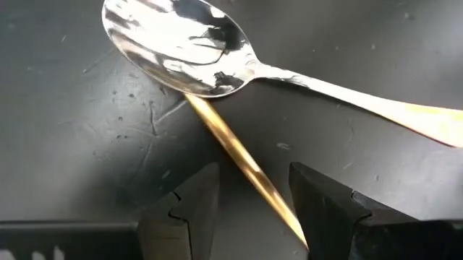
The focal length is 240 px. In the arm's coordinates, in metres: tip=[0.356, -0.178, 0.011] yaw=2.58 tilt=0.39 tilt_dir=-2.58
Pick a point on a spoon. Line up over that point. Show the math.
Spoon: pixel (181, 43)
Going straight down, the gripper lands at: (255, 173)
Error right in the image ≈ -0.034 m
Error up in the image ≈ 0.058 m
Image right, in the arm's axes = (cos(yaw), sin(yaw)) = (cos(2.58), sin(2.58)) = (-0.846, 0.533)
Image up, in the arm's axes = (-sin(yaw), cos(yaw)) = (-0.533, -0.846)
Move = error right * image right + error up * image up = -0.034 * (-0.846, 0.533) + 0.058 * (-0.533, -0.846) = (-0.002, -0.067) m
New position = tip + move = (0.356, -0.178) + (-0.002, -0.067) = (0.354, -0.245) m
Distance to move = sqrt((-0.002)^2 + (-0.067)^2) = 0.067 m
Lined up before the move (within 0.02 m)? 0.067 >= 0.02, so no
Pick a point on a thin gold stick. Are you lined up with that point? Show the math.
Thin gold stick: pixel (239, 156)
Going straight down, the gripper lands at: (255, 173)
Error right in the image ≈ -0.008 m
Error up in the image ≈ 0.008 m
Image right, in the arm's axes = (cos(yaw), sin(yaw)) = (cos(2.58), sin(2.58)) = (-0.846, 0.533)
Image up, in the arm's axes = (-sin(yaw), cos(yaw)) = (-0.533, -0.846)
Move = error right * image right + error up * image up = -0.008 * (-0.846, 0.533) + 0.008 * (-0.533, -0.846) = (0.003, -0.011) m
New position = tip + move = (0.356, -0.178) + (0.003, -0.011) = (0.359, -0.189) m
Distance to move = sqrt(0.003^2 + (-0.011)^2) = 0.011 m
Lined up (within 0.02 m)? 0.011 < 0.02, so yes
